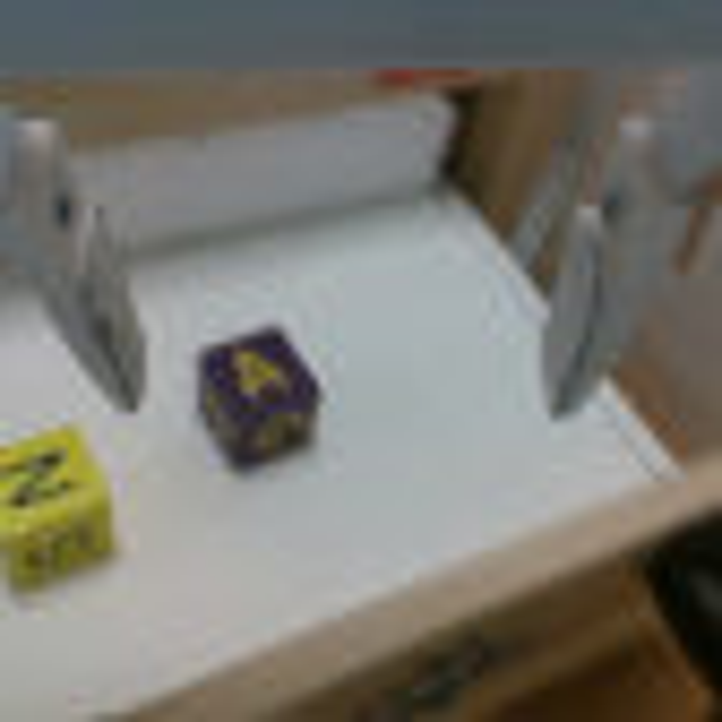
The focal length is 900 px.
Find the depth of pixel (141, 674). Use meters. 0.29 m
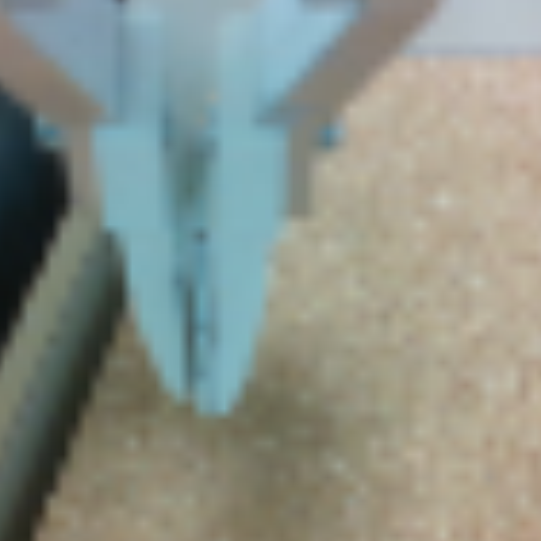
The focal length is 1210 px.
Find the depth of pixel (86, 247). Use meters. 0.31 m
